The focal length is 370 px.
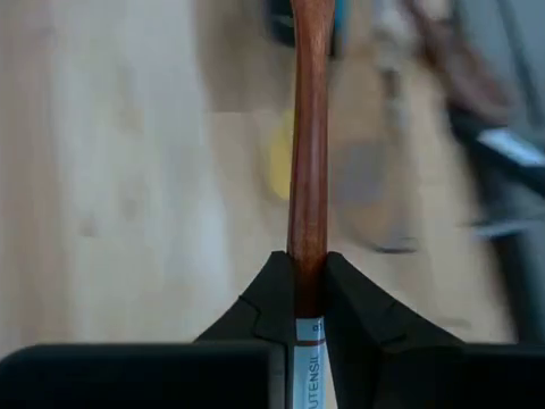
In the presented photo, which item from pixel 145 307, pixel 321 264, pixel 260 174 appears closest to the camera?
pixel 321 264

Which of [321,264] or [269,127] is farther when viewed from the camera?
[269,127]

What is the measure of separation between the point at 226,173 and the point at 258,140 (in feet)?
0.115

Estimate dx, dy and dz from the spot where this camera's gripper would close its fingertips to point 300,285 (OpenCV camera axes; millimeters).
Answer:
(-3, 2, -15)

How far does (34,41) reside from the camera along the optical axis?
0.771 feet

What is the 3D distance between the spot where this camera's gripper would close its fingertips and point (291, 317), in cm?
4.3

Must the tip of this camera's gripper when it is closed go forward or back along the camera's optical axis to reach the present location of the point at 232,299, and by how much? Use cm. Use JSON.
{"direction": "forward", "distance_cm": 13.0}

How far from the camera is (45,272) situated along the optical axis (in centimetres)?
21.0

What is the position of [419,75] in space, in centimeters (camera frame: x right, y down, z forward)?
(8.7, -7.7, 22.0)

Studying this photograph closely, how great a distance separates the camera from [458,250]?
0.992 ft

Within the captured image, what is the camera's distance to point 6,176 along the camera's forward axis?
0.214 metres

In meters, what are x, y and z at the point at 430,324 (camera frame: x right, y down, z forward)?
(0.027, 0.021, 0.064)

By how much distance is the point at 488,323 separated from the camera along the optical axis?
0.297 metres

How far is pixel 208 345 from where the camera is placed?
3.6 centimetres

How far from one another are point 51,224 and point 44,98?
0.264ft

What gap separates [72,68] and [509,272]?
14.40 inches

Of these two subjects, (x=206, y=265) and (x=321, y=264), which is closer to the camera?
(x=321, y=264)

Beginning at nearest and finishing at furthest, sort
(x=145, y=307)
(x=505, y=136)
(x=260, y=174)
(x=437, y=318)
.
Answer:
(x=505, y=136) → (x=145, y=307) → (x=260, y=174) → (x=437, y=318)

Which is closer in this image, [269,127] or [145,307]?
[145,307]

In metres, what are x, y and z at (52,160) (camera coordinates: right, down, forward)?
(-0.134, -0.027, 0.224)

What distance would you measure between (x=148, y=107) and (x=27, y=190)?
8.9 cm

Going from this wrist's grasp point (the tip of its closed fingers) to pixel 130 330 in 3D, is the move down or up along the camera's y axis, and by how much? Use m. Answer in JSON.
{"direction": "down", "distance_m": 0.055}

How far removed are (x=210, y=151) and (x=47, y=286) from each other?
0.129 m

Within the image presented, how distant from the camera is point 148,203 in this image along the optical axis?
0.774ft

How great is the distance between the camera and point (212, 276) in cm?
23.9

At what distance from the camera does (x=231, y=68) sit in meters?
0.274
